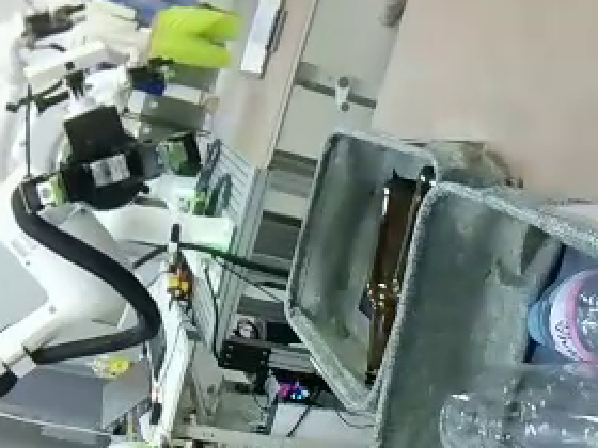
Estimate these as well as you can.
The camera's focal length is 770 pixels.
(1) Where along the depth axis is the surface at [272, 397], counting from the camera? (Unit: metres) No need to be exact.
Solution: The depth is 2.61 metres.
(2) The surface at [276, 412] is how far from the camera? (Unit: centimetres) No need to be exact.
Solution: 259 centimetres from the camera.
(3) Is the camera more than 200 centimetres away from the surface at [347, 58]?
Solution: yep
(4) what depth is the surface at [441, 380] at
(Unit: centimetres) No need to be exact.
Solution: Approximately 55 centimetres.
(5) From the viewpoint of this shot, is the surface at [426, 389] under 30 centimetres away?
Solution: nope
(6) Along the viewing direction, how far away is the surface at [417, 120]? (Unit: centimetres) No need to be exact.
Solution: Its depth is about 84 centimetres.
